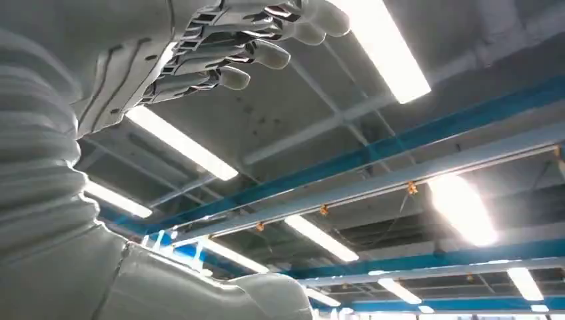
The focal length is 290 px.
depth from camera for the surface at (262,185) Roughly 2.95 m.
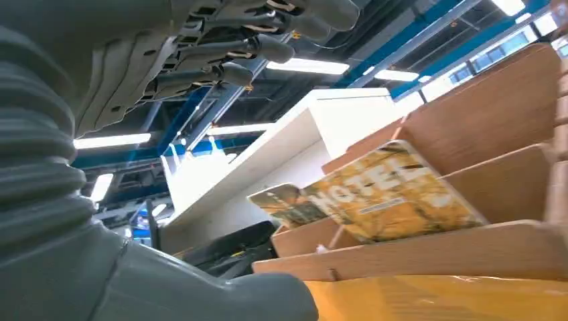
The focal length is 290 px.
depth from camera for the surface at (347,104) Roughly 0.44 m.
